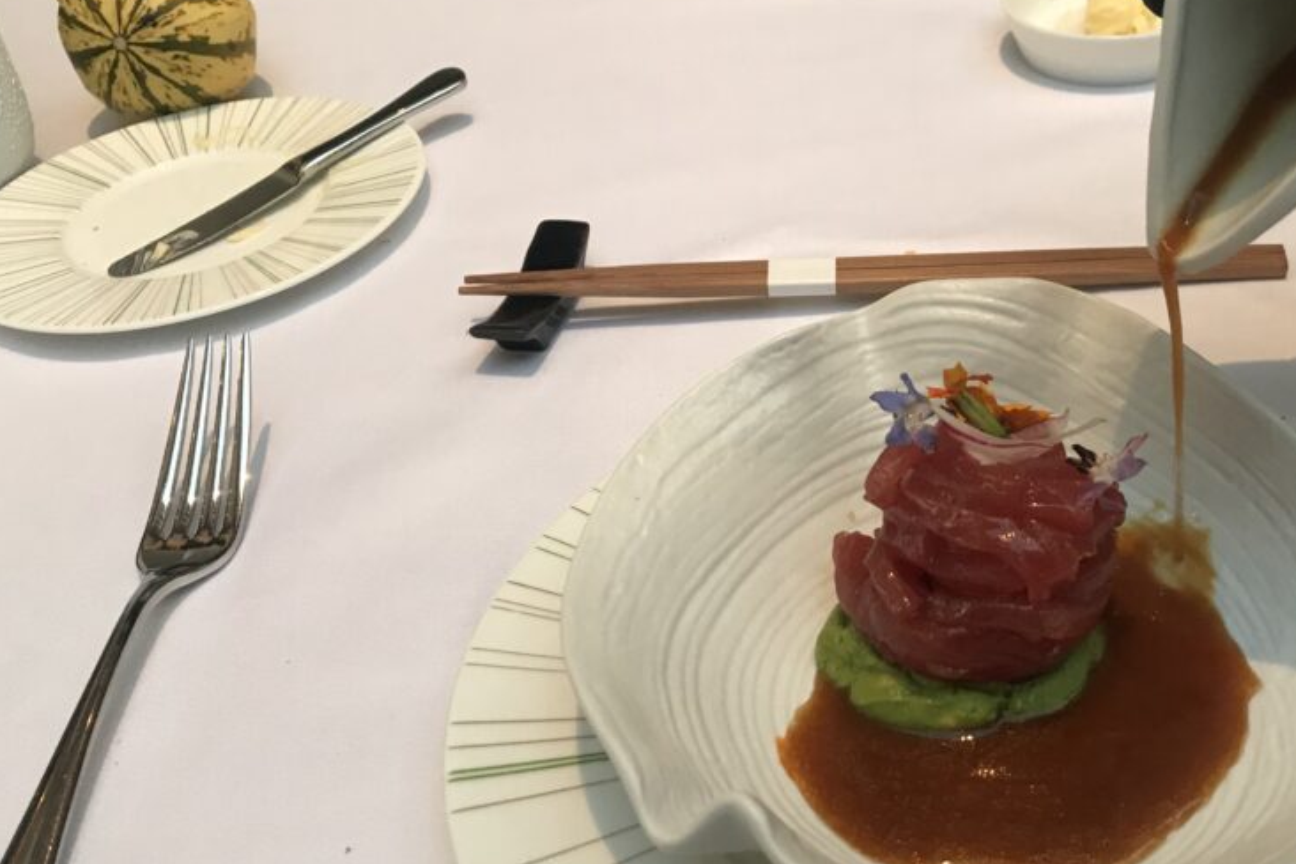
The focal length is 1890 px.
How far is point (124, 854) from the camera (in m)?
0.429
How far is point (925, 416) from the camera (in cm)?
44.5
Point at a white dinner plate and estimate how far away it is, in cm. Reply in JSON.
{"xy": [771, 592], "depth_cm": 46.6}
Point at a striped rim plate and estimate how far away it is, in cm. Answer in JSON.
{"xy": [158, 195], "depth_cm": 62.9}
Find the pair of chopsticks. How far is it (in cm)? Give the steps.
Position in the image: (859, 273)
Endpoints: (459, 287), (1279, 259)
Span in pixels = √((1279 − 459)² + (287 − 259)²) = 820 px
Actual span ≈ 24.0 cm
Depth = focal length × actual span ÷ span in pixels = 1890 × 24.0 ÷ 820 = 55.3 cm
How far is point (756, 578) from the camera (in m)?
0.465
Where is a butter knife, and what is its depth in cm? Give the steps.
Position in the image: (285, 177)
Endpoints: (115, 275), (462, 77)
Span in pixels = √((462 − 115)² + (275 − 77)²) = 400 px
Actual span ≈ 13.0 cm
Depth = focal length × actual span ÷ span in pixels = 1890 × 13.0 ÷ 400 = 61.4 cm
